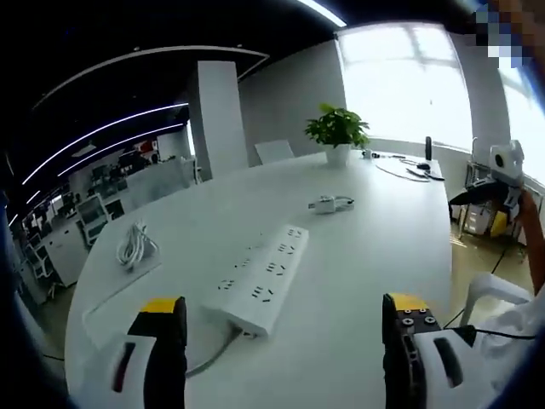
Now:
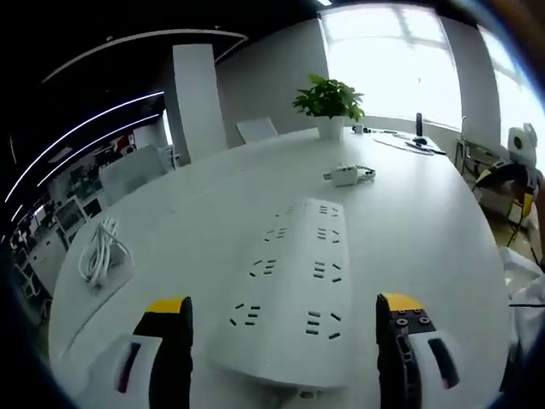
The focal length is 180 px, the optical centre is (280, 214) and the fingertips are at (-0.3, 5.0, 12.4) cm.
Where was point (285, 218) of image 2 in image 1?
[265, 236]
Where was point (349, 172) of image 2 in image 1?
[328, 203]
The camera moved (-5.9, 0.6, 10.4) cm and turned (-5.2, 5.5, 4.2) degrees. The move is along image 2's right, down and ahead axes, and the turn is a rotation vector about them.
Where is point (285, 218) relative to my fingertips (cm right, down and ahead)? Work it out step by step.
Same point in image 1: (265, 236)
Lens distortion: small
With the camera's turn undone = (265, 236) rotated by (5.2, -5.5, -4.2) degrees = (249, 221)
Shift in x = 249 - 285 = -36 px
Pixels from centre = 249 - 280 = -31 px
Depth = (focal length * move right - pixels from centre * move ahead) / shift = (180 * (-5.9) - (-31) * 10.4) / (-36) = (-1062 - (-322.4)) / (-36) = -739.6 / (-36) = 20.5 cm
Right of the camera = (x - centre x) * depth / focal length = (285 - 280) * 20.5 / 180 = 0.6 cm
Down from the camera = (y - centre y) * depth / focal length = (218 - 214) * 20.5 / 180 = 0.5 cm
Offset = (right, down, depth) - fingertips = (0.6, 0.5, 20.5) - (-0.3, 5.0, 12.4) = (0.9, -4.5, 8.1) cm
Between the fingers? no
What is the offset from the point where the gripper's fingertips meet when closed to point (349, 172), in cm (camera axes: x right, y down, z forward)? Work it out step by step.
Same point in image 1: (328, 203)
Lens distortion: too large to triangulate
Estimated depth: about 31.0 cm
Right of the camera: about 12.7 cm
Down from the camera: about -7.8 cm
Offset = (right, down, depth) - fingertips = (12.7, -7.8, 31.0) - (-0.3, 5.0, 12.4) = (13.0, -12.8, 18.6) cm
Between the fingers? no
